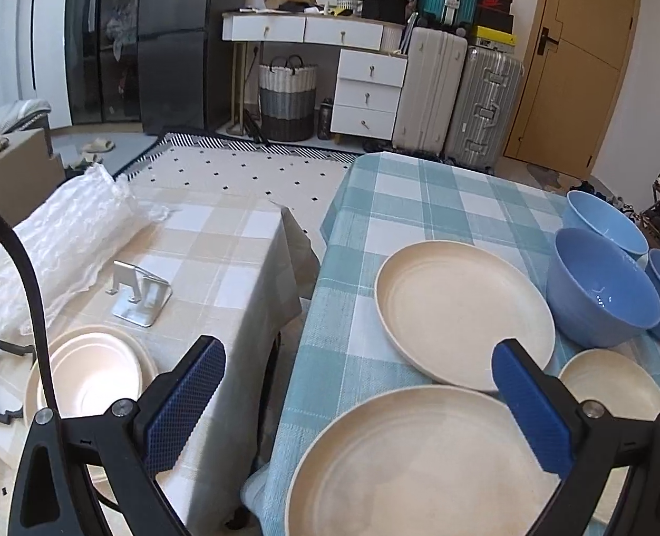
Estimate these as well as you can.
1. Compare the depth of the table near (x=419, y=200) and pixel (x=348, y=296). Which is farther?
the table near (x=419, y=200)
2. Compare the depth of pixel (x=356, y=60) and pixel (x=144, y=248). Which is farther?
pixel (x=356, y=60)
3. Compare the depth of pixel (x=178, y=102) and pixel (x=563, y=335). Which is farther?
pixel (x=178, y=102)
4. Depth of pixel (x=143, y=156) from the viewer? Round it.
about 1.60 meters
5. How far would I have to move to get from pixel (x=178, y=102) to the table near (x=419, y=200) in a straight line? Round it.
about 1.97 meters
6. Determine the distance from pixel (x=348, y=296) to pixel (x=143, y=156). Round it.
about 1.84 meters
7. I want to know how far pixel (x=307, y=51) is from the camera. Round it.
about 1.77 meters
